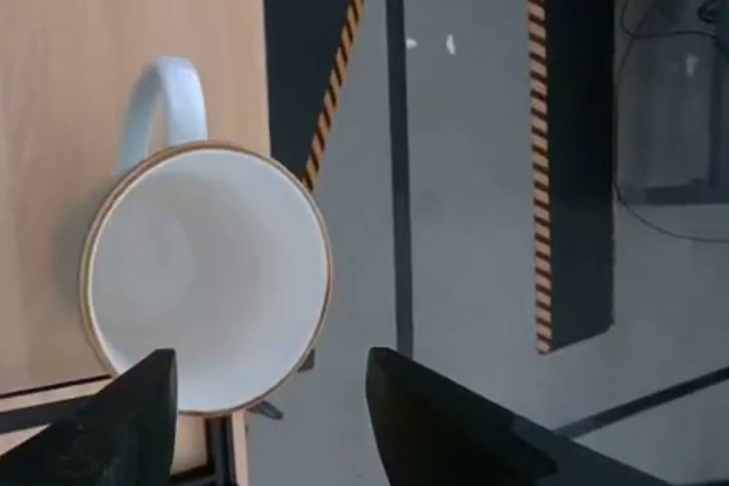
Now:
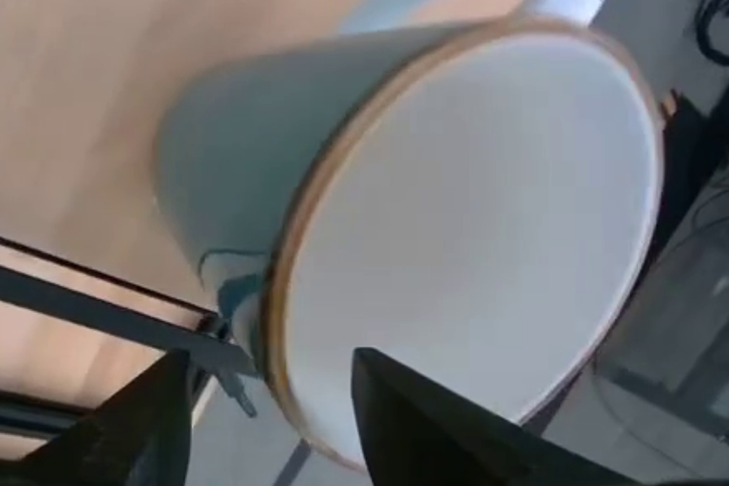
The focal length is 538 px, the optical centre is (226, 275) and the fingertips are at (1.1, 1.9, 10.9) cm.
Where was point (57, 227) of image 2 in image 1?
[28, 369]
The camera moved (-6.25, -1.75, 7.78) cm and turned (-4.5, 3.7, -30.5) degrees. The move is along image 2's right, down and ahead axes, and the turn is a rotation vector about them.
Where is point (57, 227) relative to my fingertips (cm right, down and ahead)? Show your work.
Same point in image 1: (28, 369)
Lens distortion: small
Corrected for the turn = (28, 369) rotated by (4.5, -3.7, 30.5) degrees = (-20, 205)
Disparity in x = -20 − 57 = -77 px
Pixels from centre = -20 − 226 = -246 px
Depth = (focal length × move right − pixels from centre × move ahead) ÷ disparity = (538 × (-6.25) − (-246) × 7.78) ÷ (-77) = (-3362.5 − (-1913.88)) ÷ (-77) = -1448.62 ÷ (-77) = 18.8 cm
Right of the camera = (x − centre x) × depth ÷ focal length = (57 − 226) × 18.8 ÷ 538 = -5.9 cm
Down from the camera = (y − centre y) × depth ÷ focal length = (227 − 275) × 18.8 ÷ 538 = -1.7 cm
Offset = (right, down, depth) − fingertips = (-5.9, -1.7, 18.8) − (1.1, 1.9, 10.9) = (-7.0, -3.6, 7.9) cm
Would closing now pinch that exact spot? no
